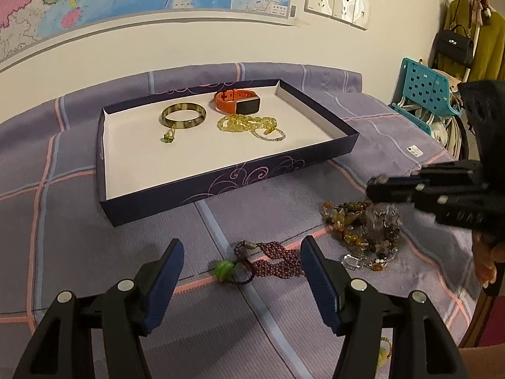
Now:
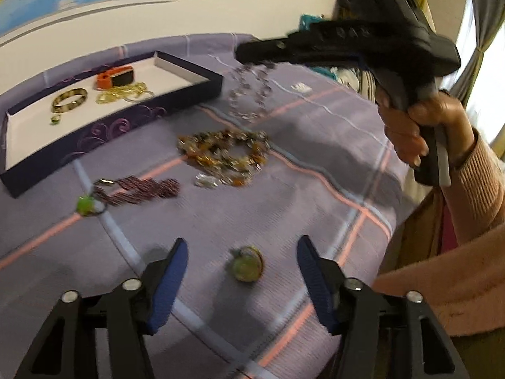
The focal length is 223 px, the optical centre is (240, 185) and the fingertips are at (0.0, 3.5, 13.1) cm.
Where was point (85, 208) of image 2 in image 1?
[226, 276]
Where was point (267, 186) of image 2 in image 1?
[398, 274]
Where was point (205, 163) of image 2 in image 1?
[353, 242]
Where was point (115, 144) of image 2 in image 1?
[249, 192]
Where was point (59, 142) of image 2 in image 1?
[188, 182]
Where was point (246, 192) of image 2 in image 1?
[382, 279]
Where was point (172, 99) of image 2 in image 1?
[311, 151]
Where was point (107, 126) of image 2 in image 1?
[247, 172]
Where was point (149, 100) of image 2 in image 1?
[294, 151]
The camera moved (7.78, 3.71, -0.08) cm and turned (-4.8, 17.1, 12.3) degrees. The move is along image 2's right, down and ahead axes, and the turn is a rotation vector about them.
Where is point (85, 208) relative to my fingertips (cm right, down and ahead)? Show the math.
Same point in image 1: (226, 276)
Lens distortion: too large to triangulate
Estimated depth ~ 14.0 cm
Right of the camera ~ -11.8 cm
Down from the camera ~ 1.8 cm
From the fingertips = (right, down, depth) - fingertips = (-11.8, 1.8, 14.0) - (0.0, 3.5, 13.1) = (-11.8, -1.7, 0.9) cm
Between the fingers? no
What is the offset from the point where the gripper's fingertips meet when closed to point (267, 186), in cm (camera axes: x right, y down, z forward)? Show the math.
Same point in image 1: (398, 274)
Lens distortion: too large to triangulate
Estimated depth ~ 19.2 cm
Right of the camera = (x - centre x) * depth / focal length = (267 - 240) * 19.2 / 223 = 2.3 cm
Down from the camera = (y - centre y) * depth / focal length = (186 - 185) * 19.2 / 223 = 0.1 cm
From the fingertips = (right, down, depth) - fingertips = (2.3, 0.1, 19.2) - (0.0, 3.5, 13.1) = (2.3, -3.4, 6.1) cm
Between the fingers? no
